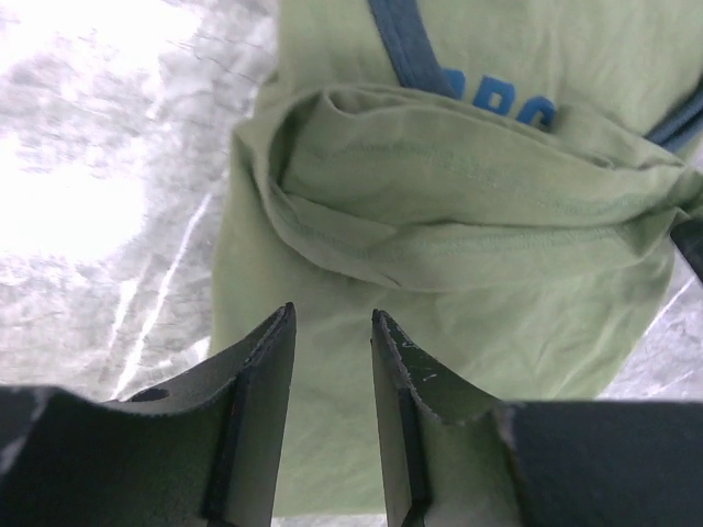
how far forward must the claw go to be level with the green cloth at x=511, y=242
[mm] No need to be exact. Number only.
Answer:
44
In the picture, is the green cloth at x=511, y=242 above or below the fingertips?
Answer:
above
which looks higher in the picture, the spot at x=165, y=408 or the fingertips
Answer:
the fingertips
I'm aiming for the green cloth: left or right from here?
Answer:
right
